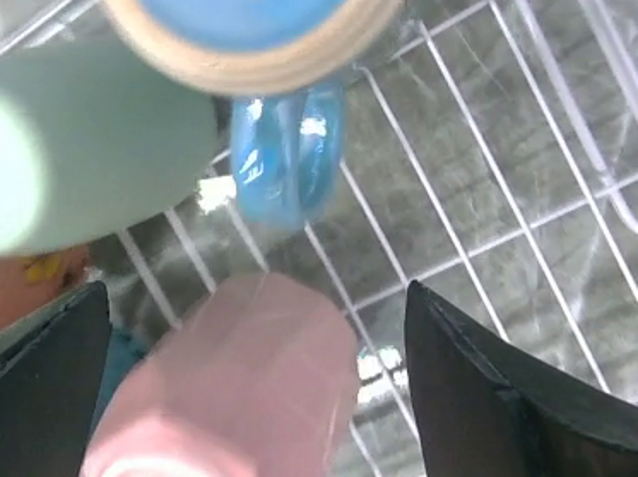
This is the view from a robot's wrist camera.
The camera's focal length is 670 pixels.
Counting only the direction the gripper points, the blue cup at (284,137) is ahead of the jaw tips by 2.0 in.
